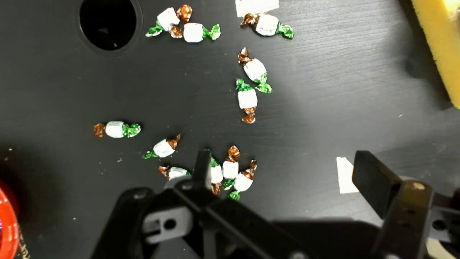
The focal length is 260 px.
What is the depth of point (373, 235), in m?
0.09
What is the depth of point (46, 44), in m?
0.33
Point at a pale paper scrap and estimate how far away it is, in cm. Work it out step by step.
Pixel: (345, 176)
Endpoints: (344, 156), (349, 193)
Span in pixels = sqrt((349 - 344)^2 + (193 - 156)^2) = 37 px
Actual span: about 4.9 cm
Depth = focal length * actual span / span in pixels = 260 * 4.9 / 37 = 34.4 cm
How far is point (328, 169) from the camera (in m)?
0.34
